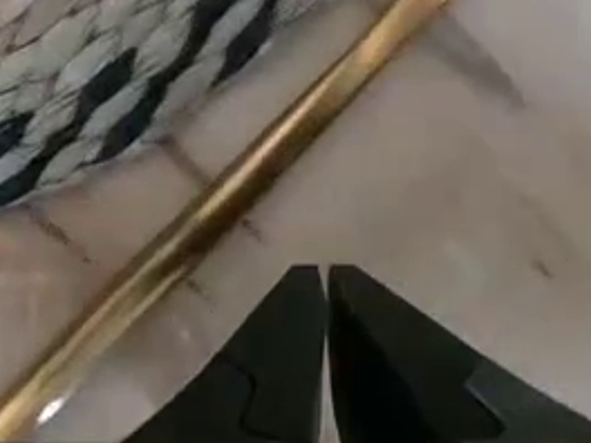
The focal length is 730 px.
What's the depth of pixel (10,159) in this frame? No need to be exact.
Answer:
108 millimeters
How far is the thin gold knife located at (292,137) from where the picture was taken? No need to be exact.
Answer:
110 millimeters
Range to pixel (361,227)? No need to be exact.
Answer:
114 millimeters
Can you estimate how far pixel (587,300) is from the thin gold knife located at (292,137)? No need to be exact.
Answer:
53 millimeters
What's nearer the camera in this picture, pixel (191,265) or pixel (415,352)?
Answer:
pixel (415,352)
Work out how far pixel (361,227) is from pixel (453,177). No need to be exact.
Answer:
16 millimeters
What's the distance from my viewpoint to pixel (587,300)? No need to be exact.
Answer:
118 millimeters
